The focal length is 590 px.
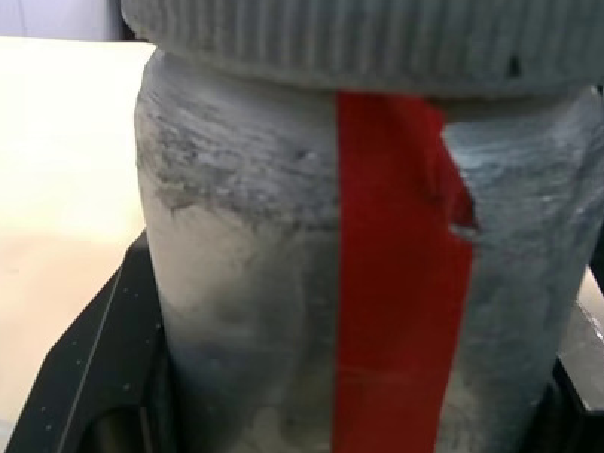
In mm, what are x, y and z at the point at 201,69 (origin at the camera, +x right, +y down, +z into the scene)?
(-10, -15, 55)

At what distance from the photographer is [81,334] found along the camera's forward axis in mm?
64

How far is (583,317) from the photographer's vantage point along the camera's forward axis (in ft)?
0.229

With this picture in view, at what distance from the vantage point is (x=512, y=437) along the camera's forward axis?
0.211 ft

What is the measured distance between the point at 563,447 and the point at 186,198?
0.046m

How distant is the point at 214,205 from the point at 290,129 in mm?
10

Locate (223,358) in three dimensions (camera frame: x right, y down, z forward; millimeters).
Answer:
(-8, 13, 59)

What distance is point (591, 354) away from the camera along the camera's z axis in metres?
0.065

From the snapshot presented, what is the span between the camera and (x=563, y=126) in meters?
0.058

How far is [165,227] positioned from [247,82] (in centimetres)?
1.6

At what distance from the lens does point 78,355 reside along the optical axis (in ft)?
0.202

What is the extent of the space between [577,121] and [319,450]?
4.2 cm

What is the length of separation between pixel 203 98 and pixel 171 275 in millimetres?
18

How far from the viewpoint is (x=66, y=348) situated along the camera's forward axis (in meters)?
0.063

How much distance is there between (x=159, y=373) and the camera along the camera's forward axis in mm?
62

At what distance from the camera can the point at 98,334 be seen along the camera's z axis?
2.51 inches

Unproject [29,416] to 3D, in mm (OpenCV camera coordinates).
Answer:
(-27, 19, 57)
